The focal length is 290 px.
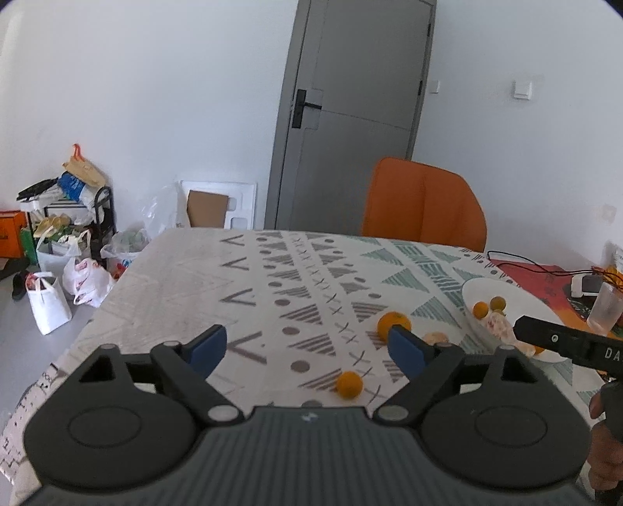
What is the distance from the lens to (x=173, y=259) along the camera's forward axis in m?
0.40

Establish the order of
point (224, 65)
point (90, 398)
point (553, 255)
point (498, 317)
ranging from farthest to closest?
point (224, 65) → point (553, 255) → point (498, 317) → point (90, 398)

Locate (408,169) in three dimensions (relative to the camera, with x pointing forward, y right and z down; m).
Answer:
(0.835, 0.306, -0.283)

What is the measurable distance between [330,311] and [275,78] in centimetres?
150.2

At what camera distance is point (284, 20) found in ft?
3.95

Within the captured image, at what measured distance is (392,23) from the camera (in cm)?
128.9

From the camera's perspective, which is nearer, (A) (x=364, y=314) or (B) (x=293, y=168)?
(A) (x=364, y=314)

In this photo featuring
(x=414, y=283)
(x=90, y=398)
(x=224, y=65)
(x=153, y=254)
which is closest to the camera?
(x=90, y=398)

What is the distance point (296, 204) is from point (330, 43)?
1.02 metres

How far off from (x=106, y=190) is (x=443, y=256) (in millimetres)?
1743

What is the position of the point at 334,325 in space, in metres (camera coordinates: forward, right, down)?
(0.324, 0.028, 0.074)

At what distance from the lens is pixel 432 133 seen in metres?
1.51

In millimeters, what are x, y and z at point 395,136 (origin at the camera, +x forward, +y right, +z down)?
(1656, 537, -779)

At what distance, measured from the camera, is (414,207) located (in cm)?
85.1

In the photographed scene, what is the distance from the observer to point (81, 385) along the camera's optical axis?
0.06 metres

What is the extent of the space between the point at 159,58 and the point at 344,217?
60.05 inches

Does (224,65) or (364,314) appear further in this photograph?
(224,65)

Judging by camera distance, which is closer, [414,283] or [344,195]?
[414,283]

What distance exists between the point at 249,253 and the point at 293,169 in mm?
1303

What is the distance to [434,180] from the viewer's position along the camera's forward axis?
2.842 feet

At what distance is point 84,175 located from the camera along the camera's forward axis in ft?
4.04

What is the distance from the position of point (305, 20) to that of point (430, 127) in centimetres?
97.5

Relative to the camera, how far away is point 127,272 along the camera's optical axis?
1.128 feet
